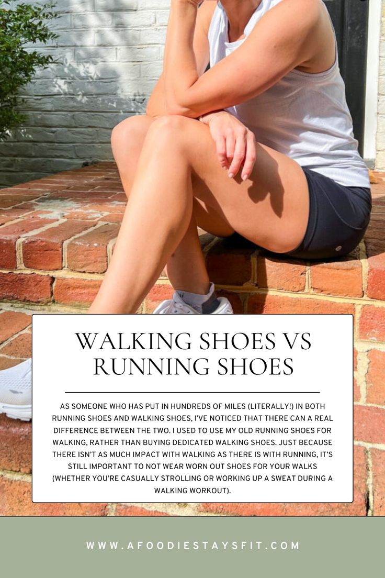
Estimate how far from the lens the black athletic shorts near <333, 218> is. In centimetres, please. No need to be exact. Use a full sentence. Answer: From the viewpoint of this photo, the black athletic shorts near <333, 218> is 201 cm away.
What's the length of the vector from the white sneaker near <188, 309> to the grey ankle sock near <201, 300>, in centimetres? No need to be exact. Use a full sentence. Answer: In the real scene, the white sneaker near <188, 309> and the grey ankle sock near <201, 300> are separated by 4 cm, point to point.
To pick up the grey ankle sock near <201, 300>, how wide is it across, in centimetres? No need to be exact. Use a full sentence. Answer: The width of the grey ankle sock near <201, 300> is 9 cm.
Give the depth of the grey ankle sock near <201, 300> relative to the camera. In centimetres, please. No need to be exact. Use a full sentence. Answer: Looking through the camera, the grey ankle sock near <201, 300> is about 208 cm away.
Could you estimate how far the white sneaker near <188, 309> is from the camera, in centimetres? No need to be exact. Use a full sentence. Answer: The range from the camera to the white sneaker near <188, 309> is 207 cm.
